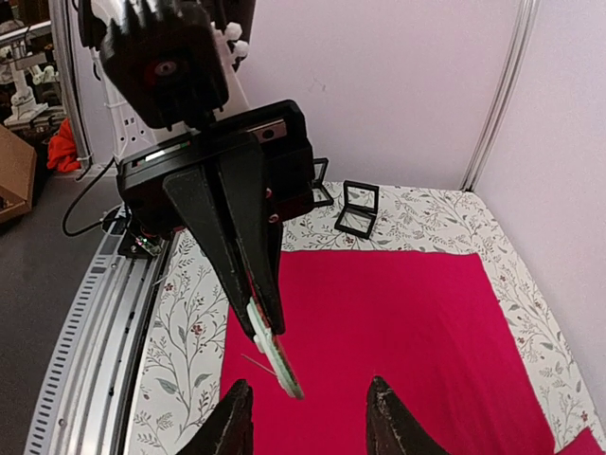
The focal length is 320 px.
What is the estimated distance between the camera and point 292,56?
59.9 cm

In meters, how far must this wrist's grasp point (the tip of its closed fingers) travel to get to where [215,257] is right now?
0.062

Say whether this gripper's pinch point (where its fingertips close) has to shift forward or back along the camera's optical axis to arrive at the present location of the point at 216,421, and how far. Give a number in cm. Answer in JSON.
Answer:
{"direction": "back", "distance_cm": 2.6}

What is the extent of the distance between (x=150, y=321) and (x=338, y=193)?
1.514 ft

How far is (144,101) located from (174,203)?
0.156 feet

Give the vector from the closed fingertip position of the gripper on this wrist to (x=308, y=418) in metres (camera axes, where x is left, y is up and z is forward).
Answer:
(-0.003, -0.179, 0.248)

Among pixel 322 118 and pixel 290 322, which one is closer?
pixel 290 322

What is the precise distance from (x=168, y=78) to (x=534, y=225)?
0.727 m

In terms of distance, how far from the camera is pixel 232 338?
415 millimetres

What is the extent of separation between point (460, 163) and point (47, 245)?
993 millimetres

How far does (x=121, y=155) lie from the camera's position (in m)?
0.443

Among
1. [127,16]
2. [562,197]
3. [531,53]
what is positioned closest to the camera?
[127,16]

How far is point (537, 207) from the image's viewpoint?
1.860 ft

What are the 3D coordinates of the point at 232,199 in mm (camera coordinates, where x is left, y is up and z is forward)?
(29, 11, 130)

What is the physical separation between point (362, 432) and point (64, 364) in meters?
0.410

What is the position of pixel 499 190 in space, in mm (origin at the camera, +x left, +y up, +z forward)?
(-484, 89, 699)

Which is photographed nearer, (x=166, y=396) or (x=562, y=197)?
(x=166, y=396)

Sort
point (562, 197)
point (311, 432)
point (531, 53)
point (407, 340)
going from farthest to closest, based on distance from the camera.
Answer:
point (531, 53) → point (562, 197) → point (407, 340) → point (311, 432)

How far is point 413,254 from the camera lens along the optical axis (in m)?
0.578

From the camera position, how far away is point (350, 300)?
1.596 ft

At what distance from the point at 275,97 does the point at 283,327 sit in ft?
2.037

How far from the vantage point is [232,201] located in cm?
13.0

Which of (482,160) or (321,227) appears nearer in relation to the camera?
(321,227)

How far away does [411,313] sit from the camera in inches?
18.71

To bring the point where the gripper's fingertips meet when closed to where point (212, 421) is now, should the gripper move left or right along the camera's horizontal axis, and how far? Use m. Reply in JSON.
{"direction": "left", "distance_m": 0.024}

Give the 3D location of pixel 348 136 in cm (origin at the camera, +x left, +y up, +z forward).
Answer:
(-10.4, 20.7, 73.1)

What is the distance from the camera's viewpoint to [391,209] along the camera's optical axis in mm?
679
